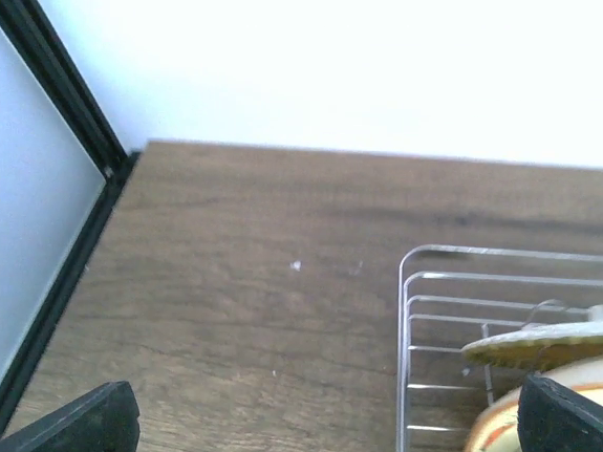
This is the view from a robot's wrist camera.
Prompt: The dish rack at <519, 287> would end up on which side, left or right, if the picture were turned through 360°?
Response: right

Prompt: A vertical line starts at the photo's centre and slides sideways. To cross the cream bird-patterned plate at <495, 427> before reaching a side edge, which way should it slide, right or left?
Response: right

